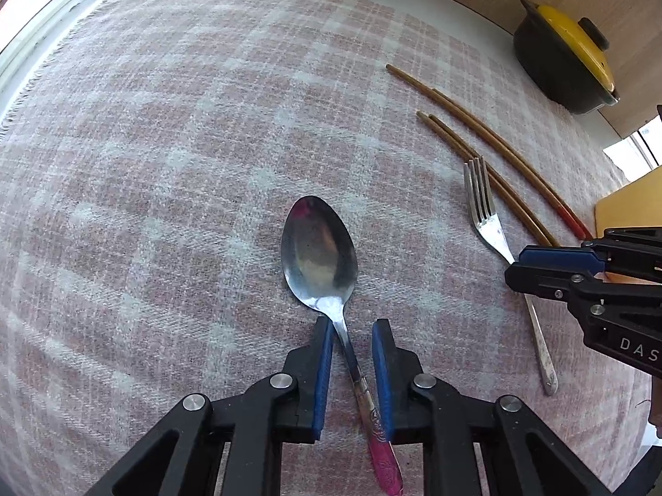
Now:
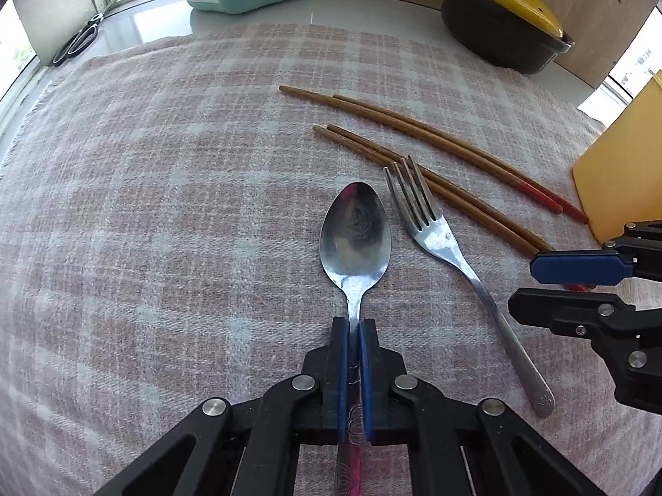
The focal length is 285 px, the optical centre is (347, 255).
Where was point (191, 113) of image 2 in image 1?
[297, 60]
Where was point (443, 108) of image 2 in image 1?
[511, 127]
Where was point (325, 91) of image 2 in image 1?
[424, 82]
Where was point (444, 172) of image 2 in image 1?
[509, 182]
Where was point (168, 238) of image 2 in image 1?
[271, 175]
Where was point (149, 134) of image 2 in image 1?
[249, 67]
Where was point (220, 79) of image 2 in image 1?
[326, 38]
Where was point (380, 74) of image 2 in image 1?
[467, 81]
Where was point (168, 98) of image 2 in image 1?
[270, 39]
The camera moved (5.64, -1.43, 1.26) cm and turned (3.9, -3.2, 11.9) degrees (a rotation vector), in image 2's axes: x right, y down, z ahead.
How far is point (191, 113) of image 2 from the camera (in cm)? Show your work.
Match in image 1: (297, 60)
Lens distortion: too large to triangulate
Depth by eye ≈ 15.4 cm
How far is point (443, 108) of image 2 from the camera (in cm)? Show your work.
Match in image 1: (511, 127)
Lens distortion: too large to triangulate
Depth by eye ≈ 18.6 cm
